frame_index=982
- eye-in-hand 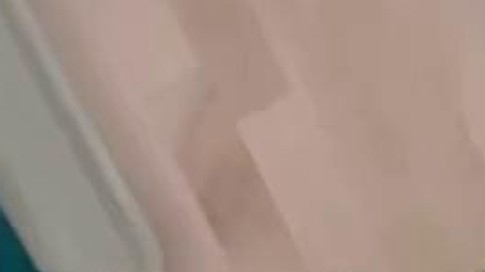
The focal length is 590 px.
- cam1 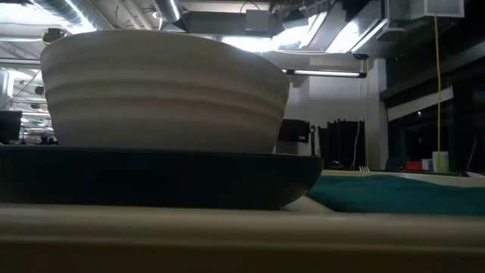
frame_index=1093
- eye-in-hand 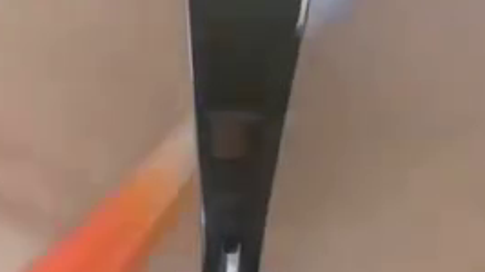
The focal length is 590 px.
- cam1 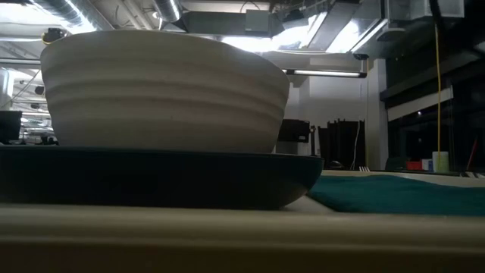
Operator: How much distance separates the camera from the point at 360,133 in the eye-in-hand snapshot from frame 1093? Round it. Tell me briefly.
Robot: 12 cm.
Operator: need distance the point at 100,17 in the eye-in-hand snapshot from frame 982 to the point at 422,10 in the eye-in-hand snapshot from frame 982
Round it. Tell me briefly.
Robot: 23 cm
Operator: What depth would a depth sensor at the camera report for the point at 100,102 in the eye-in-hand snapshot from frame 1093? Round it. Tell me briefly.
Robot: Around 11 cm.
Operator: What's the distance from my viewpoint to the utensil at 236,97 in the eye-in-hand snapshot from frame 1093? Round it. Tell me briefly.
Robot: The utensil at 236,97 in the eye-in-hand snapshot from frame 1093 sits about 9 cm away.
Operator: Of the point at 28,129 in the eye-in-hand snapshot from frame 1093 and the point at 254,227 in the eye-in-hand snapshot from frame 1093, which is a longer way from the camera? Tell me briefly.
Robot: It's the point at 28,129 in the eye-in-hand snapshot from frame 1093.
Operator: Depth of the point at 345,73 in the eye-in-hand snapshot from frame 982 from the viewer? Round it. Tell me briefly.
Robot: Depth: 43 cm.
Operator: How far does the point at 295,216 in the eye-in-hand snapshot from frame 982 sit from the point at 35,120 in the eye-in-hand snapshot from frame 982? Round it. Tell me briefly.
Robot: Around 19 cm, point to point.
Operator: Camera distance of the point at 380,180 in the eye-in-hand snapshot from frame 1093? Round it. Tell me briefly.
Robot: The point at 380,180 in the eye-in-hand snapshot from frame 1093 sits about 12 cm away.
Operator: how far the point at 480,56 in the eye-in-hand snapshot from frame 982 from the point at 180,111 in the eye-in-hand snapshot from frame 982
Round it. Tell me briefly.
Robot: Somewhere around 22 cm.
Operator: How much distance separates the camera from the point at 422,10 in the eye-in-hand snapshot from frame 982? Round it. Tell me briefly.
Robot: Looks like 44 cm.
